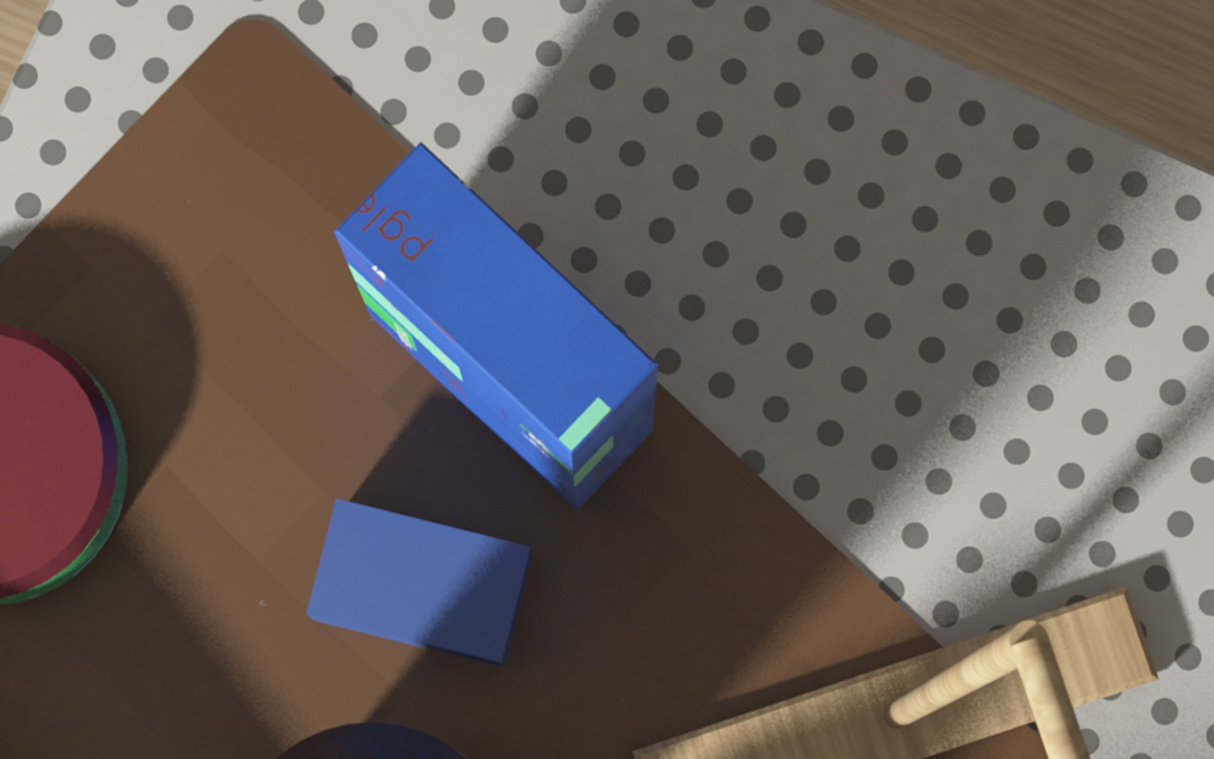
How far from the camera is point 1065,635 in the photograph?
4.299 ft

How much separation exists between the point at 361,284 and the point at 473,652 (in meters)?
0.122

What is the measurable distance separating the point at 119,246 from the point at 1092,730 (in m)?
0.337

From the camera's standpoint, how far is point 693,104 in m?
1.343

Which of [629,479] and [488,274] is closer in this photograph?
[488,274]

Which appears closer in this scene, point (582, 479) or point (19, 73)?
point (582, 479)

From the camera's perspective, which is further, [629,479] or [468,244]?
[629,479]

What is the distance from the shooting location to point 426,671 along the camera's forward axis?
1.321 m

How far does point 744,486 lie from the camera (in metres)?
1.328

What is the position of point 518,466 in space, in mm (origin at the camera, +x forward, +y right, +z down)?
(1329, -28, 27)

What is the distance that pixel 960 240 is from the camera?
4.391 feet

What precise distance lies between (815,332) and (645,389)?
162 mm

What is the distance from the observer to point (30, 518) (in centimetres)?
129.2

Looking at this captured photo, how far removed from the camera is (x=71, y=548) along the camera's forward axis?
1.292 meters

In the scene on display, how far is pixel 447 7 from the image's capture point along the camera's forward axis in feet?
4.420

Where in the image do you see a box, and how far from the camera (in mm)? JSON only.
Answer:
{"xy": [500, 325], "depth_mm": 1154}

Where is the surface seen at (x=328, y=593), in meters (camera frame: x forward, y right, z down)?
(1.289, -0.084, 0.064)

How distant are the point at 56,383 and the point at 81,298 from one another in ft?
0.153
